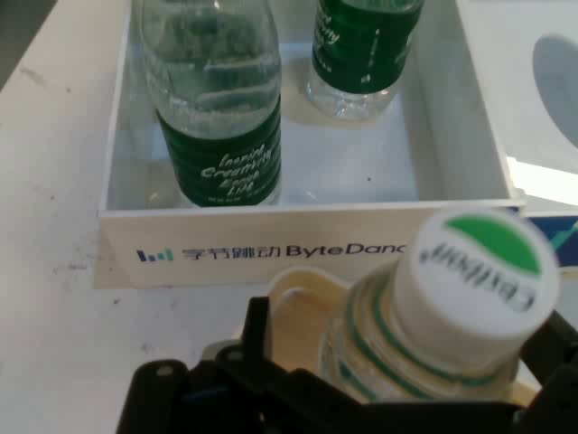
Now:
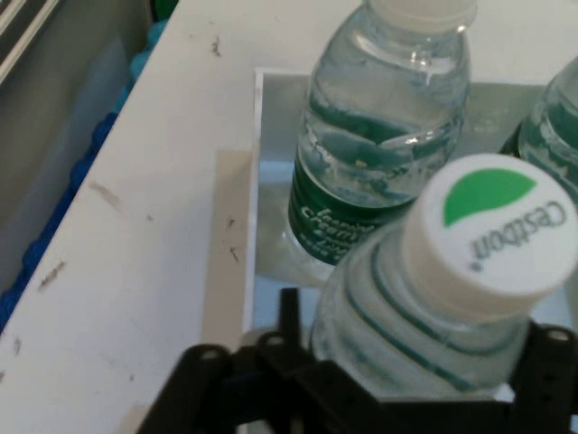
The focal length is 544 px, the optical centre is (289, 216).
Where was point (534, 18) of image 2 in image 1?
out of view
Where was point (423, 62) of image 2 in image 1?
out of view
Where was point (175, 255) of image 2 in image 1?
[89, 115]
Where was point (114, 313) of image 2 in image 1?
[38, 156]
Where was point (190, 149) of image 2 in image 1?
[103, 42]
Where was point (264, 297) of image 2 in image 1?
[160, 138]
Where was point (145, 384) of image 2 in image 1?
[63, 201]
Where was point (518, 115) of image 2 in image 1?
out of view
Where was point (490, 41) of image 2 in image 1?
out of view
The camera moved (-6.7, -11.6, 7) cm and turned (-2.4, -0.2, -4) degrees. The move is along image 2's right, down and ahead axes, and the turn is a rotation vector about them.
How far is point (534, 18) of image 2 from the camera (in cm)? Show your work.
Match in image 1: out of view, so can't triangulate
Depth ≈ 40.9 cm
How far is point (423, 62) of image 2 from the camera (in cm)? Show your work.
Match in image 1: out of view, so can't triangulate
Depth ≈ 16.6 cm
